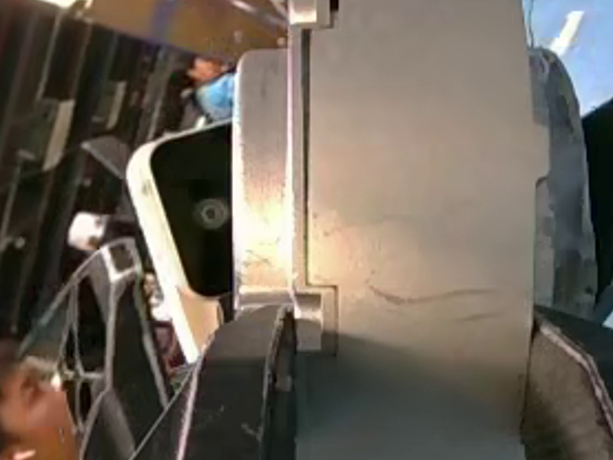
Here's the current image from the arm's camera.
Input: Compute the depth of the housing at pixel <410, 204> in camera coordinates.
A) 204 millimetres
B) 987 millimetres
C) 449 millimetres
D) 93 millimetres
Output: D
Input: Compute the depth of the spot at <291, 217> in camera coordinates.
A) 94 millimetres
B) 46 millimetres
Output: A
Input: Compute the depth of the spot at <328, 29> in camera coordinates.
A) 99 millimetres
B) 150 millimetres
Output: A
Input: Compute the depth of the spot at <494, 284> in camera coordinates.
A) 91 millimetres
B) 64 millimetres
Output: A
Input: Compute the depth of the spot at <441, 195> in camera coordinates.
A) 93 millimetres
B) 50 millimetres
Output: A
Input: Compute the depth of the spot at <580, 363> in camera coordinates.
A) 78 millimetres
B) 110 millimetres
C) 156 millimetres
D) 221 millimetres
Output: A
